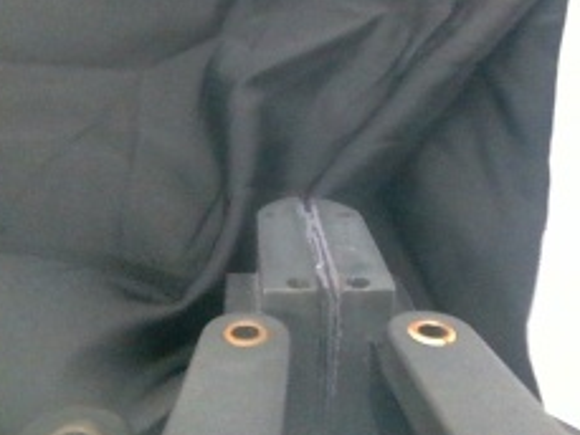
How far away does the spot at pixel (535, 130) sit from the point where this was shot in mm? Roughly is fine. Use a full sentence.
The spot at pixel (535, 130) is at a depth of 145 mm.

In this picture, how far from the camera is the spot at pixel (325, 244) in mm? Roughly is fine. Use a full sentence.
The image puts the spot at pixel (325, 244) at a depth of 92 mm.

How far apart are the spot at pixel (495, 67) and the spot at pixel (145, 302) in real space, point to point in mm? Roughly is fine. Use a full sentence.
The 3D distance between the spot at pixel (495, 67) and the spot at pixel (145, 302) comes to 113 mm.

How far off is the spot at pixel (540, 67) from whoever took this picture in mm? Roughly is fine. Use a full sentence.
By my estimate, the spot at pixel (540, 67) is 151 mm from the camera.

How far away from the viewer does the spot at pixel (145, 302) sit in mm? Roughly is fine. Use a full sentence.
The image puts the spot at pixel (145, 302) at a depth of 140 mm.

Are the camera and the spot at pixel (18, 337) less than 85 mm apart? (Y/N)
N.

